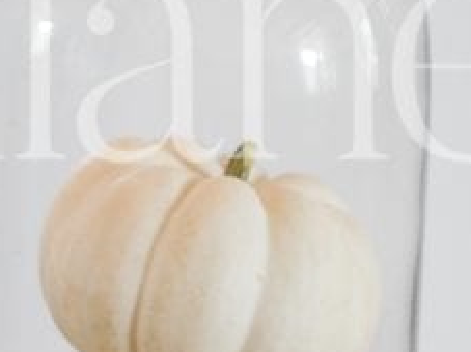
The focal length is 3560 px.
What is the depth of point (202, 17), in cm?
112.3
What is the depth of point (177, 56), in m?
1.128
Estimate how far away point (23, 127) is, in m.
1.147
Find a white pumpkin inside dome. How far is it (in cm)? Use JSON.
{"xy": [210, 276], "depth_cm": 104.8}
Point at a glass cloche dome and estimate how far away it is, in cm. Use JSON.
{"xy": [189, 319], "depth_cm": 104.9}
